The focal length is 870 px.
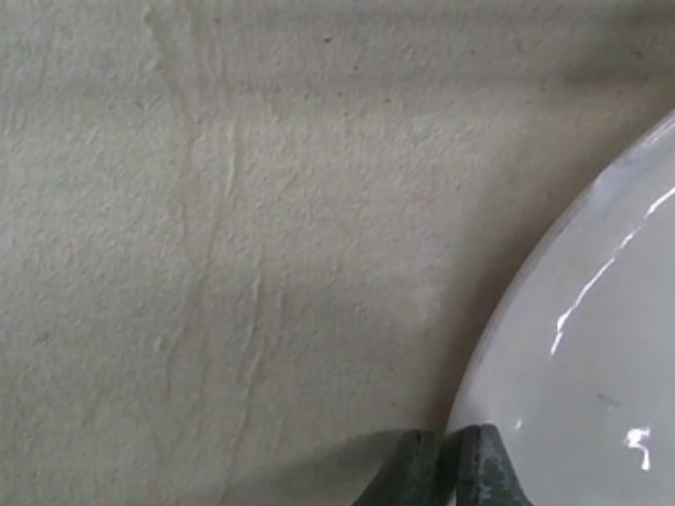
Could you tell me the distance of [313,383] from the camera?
0.15 m

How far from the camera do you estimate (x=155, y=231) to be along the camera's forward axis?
0.460ft

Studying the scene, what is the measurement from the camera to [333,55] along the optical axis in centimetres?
13.7

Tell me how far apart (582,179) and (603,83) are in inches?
0.65

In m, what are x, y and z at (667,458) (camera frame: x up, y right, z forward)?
(-0.040, 0.064, 0.160)

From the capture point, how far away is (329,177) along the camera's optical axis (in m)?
0.14

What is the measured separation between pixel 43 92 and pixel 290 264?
4.3 cm

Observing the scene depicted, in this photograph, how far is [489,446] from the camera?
128 millimetres

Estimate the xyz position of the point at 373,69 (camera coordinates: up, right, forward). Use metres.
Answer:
(0.028, 0.006, 0.138)

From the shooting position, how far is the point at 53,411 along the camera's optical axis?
0.14m

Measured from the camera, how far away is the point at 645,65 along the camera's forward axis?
5.64 inches

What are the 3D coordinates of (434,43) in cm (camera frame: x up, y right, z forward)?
(3.3, 1.6, 13.8)

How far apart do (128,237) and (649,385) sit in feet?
0.31

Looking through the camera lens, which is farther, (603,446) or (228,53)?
(603,446)

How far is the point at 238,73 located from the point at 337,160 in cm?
2.0

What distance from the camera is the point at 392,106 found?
0.14 metres

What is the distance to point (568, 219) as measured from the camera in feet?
0.47

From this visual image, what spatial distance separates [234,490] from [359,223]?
5.1 centimetres

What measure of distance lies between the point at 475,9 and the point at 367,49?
0.02 metres
